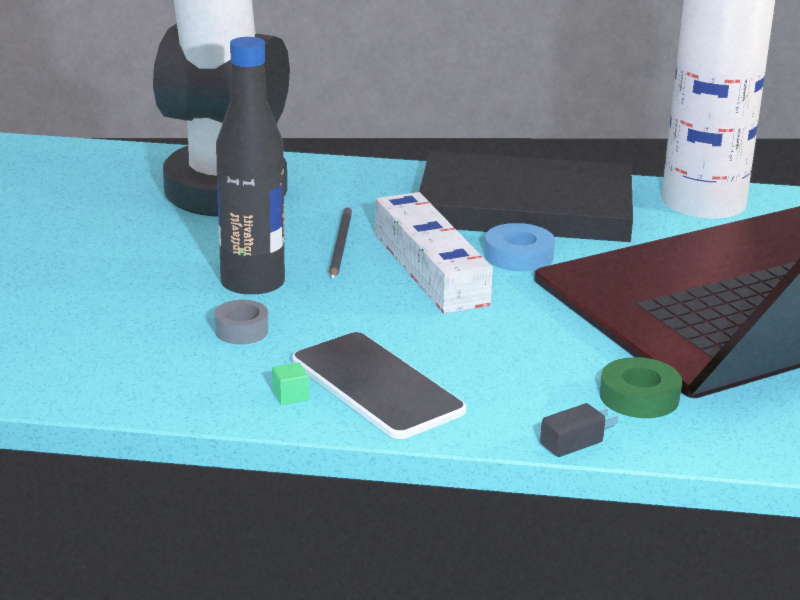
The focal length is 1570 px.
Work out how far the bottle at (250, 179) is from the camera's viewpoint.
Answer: Around 138cm.
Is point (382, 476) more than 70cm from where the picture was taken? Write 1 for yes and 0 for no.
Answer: 1
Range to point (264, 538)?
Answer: Somewhere near 267cm.
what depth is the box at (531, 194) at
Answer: It's 158cm away.
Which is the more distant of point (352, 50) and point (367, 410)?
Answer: My answer is point (352, 50).
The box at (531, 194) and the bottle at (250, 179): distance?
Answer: It's about 33cm.
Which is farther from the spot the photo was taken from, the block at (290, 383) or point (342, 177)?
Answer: The farther one is point (342, 177).
